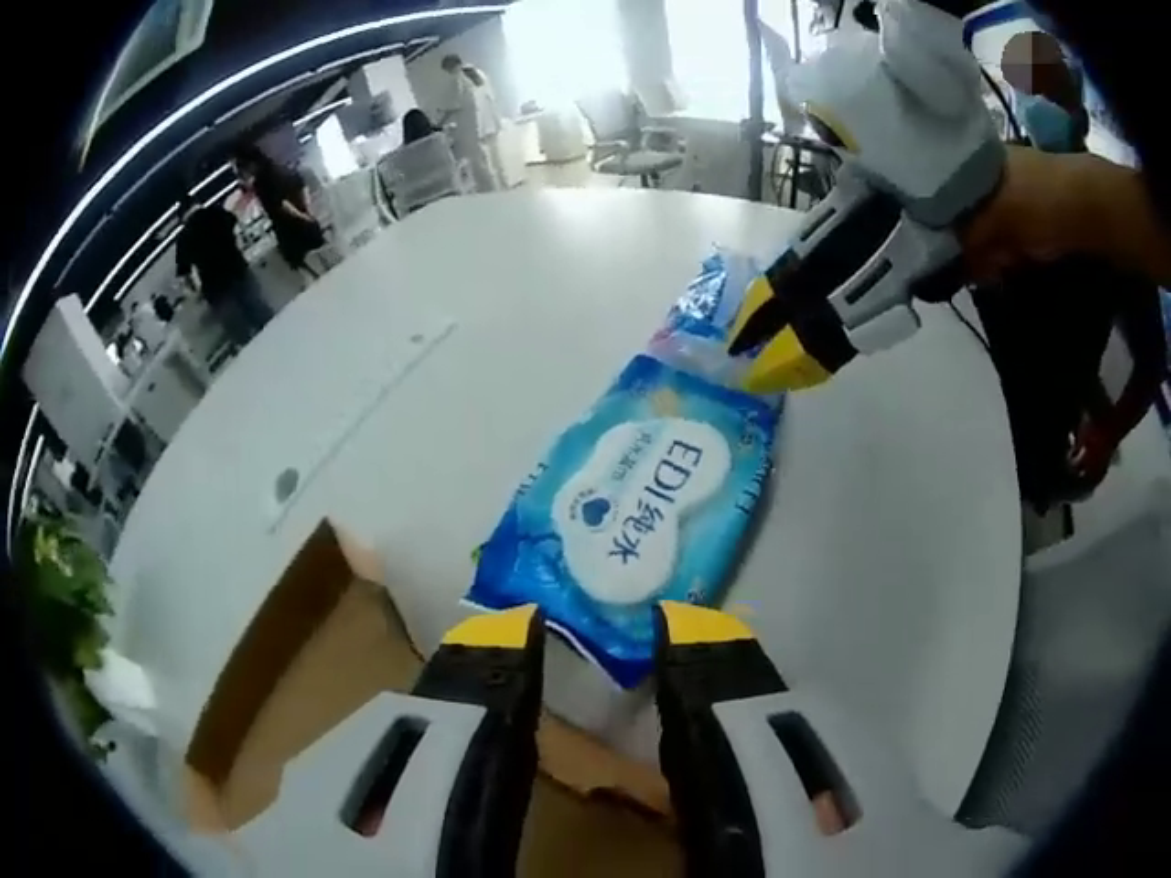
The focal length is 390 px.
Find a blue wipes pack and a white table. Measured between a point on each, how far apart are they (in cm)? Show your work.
Blue wipes pack: at (630, 513), depth ≈ 19.0 cm
White table: at (879, 567), depth ≈ 17.5 cm
Difference in the image plane ≈ 15.5 cm
Depth difference = 19.0 - 17.5 = 1.5 cm
Straight-line distance = sqrt(difference in the image plane^2 + depth difference^2) = sqrt(15.5^2 + 1.5^2) = 15.6 cm
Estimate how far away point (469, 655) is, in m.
0.08
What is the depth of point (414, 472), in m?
0.27
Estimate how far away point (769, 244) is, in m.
0.41
